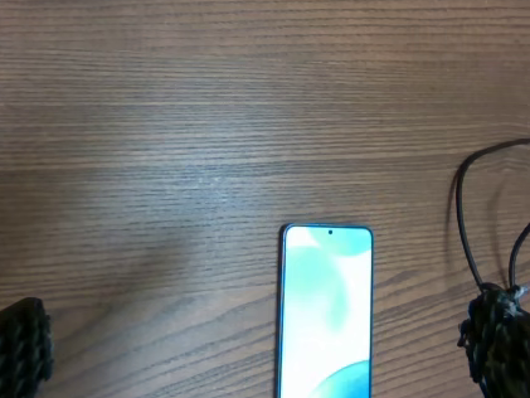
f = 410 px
**What is the fingertip distance to the phone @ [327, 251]?**
223 mm.

